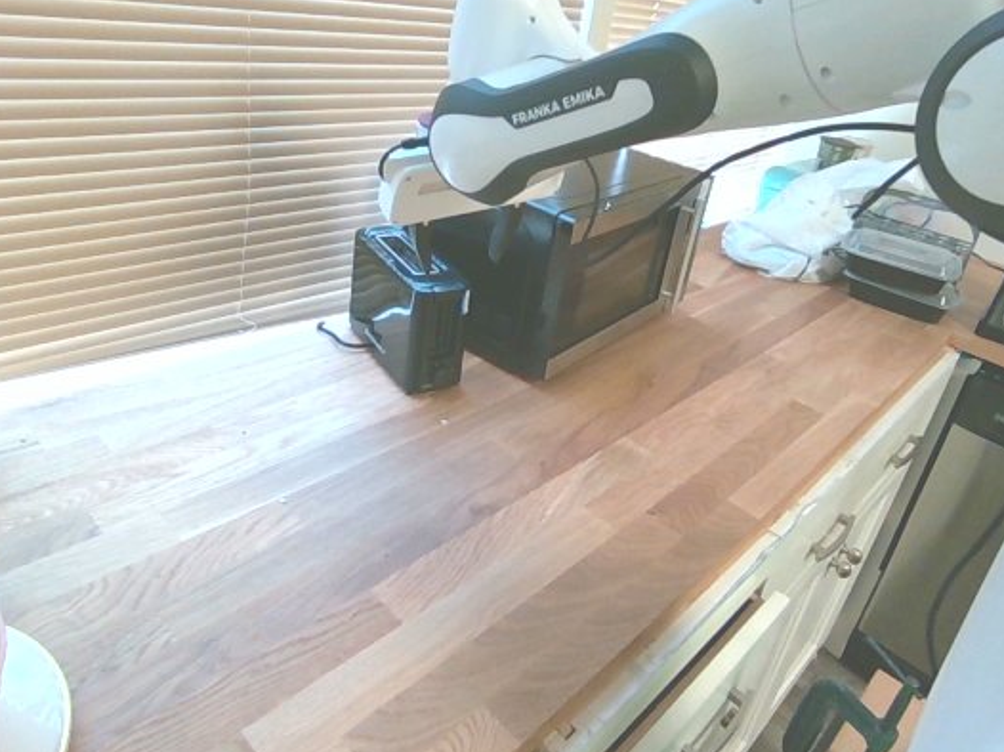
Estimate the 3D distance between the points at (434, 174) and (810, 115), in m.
0.38
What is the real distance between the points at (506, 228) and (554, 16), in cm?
28.5
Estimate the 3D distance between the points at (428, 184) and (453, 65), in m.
0.13
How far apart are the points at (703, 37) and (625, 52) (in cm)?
4.8
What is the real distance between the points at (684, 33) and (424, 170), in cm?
34.1
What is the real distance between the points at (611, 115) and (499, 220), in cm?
38.4
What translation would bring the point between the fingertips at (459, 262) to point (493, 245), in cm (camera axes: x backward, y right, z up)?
-0.2, 4.0, 2.0
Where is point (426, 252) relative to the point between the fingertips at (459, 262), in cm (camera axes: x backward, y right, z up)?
5.6, -3.1, 0.7
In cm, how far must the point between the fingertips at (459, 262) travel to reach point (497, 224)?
6.6
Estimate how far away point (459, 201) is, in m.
0.79
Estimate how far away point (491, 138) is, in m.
0.56
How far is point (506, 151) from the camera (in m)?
0.56
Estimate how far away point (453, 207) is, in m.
0.79
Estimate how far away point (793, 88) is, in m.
0.44
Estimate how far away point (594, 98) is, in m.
0.49
